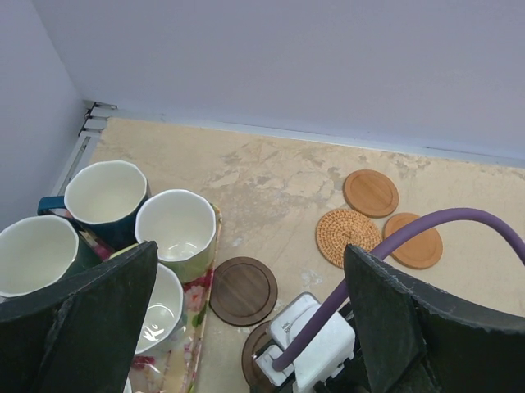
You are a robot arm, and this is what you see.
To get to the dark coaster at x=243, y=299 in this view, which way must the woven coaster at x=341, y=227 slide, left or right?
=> left
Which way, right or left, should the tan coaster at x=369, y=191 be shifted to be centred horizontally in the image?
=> left
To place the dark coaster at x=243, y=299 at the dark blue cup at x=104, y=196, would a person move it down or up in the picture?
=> up
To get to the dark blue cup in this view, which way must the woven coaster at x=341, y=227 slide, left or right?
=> left
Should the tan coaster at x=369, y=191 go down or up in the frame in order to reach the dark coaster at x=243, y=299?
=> down
